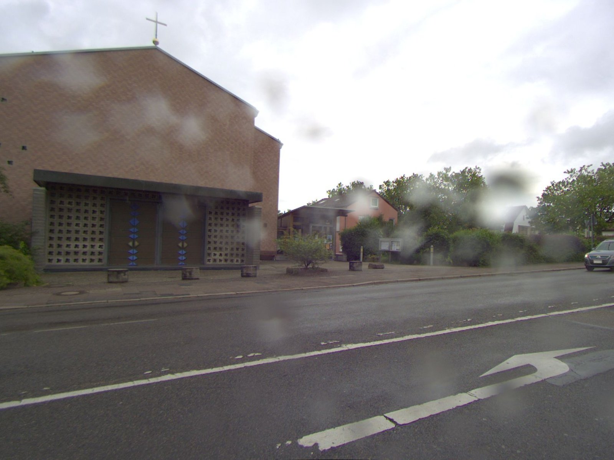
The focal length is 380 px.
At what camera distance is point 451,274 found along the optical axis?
620 inches

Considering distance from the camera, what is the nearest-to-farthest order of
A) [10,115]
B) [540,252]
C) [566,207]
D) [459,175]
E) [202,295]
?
1. [202,295]
2. [10,115]
3. [540,252]
4. [566,207]
5. [459,175]

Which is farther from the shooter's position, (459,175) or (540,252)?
(459,175)

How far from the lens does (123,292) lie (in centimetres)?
1055

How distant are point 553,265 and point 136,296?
20414 mm

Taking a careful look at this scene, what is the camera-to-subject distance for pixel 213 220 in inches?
806

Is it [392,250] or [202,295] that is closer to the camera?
[202,295]

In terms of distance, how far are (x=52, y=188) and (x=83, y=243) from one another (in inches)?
99.2

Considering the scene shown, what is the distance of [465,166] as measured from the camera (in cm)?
6720

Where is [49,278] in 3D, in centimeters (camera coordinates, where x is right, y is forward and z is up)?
(-829, 1287, -152)

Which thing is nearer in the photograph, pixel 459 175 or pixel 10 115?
pixel 10 115

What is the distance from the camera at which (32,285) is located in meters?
11.4

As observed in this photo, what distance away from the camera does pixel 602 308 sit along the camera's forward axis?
7261 mm

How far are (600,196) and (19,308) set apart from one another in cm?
5667

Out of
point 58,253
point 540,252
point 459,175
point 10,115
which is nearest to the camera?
point 58,253

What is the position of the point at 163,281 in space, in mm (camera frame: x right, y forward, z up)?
(-4616, 12567, -1598)

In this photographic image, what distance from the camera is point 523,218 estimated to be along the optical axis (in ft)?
225

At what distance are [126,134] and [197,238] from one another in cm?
724

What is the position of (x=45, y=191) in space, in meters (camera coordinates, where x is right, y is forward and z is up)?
(-11.05, 16.93, 1.59)

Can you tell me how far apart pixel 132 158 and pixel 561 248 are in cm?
2797

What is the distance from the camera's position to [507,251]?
71.4 feet

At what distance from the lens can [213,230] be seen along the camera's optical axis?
20.4m

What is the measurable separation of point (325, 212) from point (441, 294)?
21.6 meters
